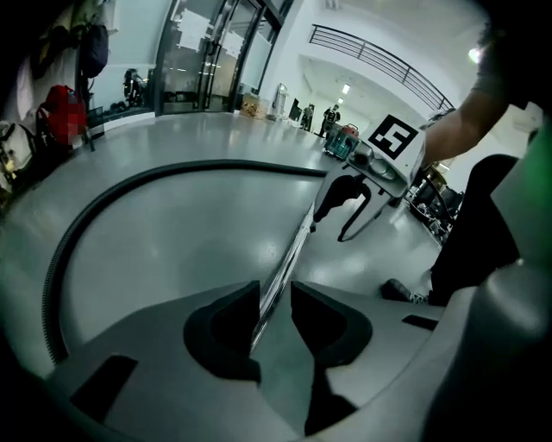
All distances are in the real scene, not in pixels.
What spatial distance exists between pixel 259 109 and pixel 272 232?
320.9cm

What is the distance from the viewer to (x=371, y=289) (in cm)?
30.5

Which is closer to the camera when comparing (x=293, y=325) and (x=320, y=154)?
(x=293, y=325)

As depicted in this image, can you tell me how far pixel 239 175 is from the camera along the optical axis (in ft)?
1.691

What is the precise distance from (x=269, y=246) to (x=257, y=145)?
84.5cm

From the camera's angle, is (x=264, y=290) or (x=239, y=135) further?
(x=239, y=135)

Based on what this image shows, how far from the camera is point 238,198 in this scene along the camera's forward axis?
16.27 inches

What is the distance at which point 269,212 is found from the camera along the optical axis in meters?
0.410

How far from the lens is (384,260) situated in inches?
16.24

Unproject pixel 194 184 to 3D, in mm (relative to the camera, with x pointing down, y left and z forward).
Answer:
(-115, 280, 400)

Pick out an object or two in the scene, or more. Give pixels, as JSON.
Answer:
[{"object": "hose", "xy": [129, 186]}, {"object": "shoe", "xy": [404, 292]}, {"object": "metal tube", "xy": [290, 255]}]

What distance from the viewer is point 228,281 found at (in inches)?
9.11

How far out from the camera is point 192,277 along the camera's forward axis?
0.699 ft

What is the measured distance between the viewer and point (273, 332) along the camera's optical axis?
0.189 metres

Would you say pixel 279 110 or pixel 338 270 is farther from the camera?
pixel 279 110

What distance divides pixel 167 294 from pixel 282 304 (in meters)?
0.219

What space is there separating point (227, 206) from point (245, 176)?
0.206 metres

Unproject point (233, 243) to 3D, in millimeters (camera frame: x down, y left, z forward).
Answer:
(63, 100, 296)
